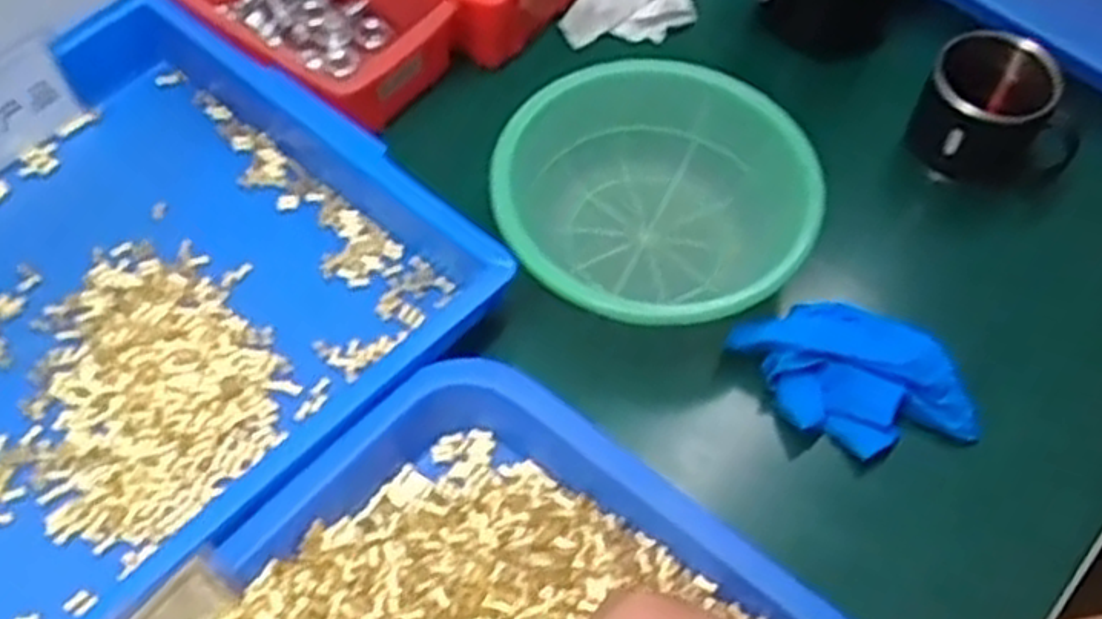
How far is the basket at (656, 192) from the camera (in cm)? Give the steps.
Edges: (490, 192), (825, 192)
True size ≈ 17.7 cm
Size in the image = 825 - 490 = 335 px
Focal length ≈ 1040 px
Distance = focal length * true size / size in the image = 1040 * 17.7 / 335 = 54.9 cm
